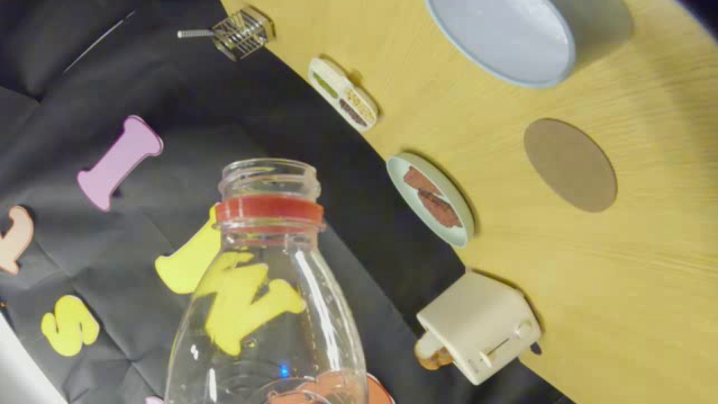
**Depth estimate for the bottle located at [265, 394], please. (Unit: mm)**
The depth is 73mm.

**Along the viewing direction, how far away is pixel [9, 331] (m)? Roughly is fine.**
Roughly 0.90m from the viewpoint.

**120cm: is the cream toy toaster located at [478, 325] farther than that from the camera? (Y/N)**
N

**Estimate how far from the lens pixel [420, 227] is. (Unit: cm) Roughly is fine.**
82cm from the camera.

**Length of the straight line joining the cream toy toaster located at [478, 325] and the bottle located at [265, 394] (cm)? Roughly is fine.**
51cm or so.

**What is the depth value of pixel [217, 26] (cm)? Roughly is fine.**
55cm.

